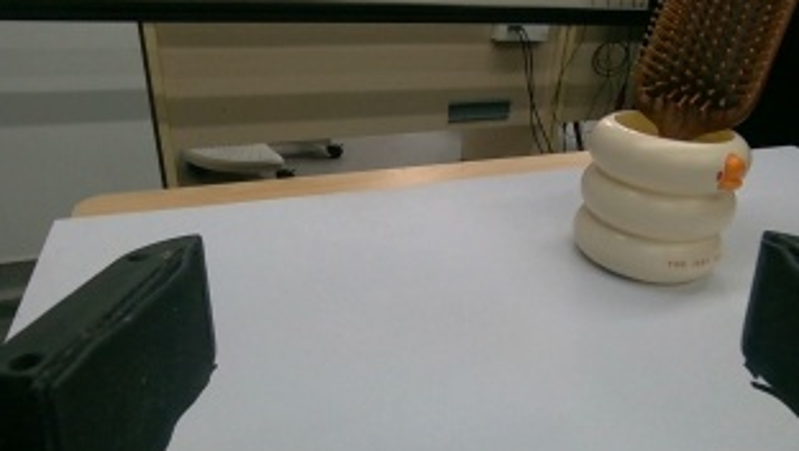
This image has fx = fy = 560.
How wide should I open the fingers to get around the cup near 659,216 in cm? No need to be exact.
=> 10 centimeters
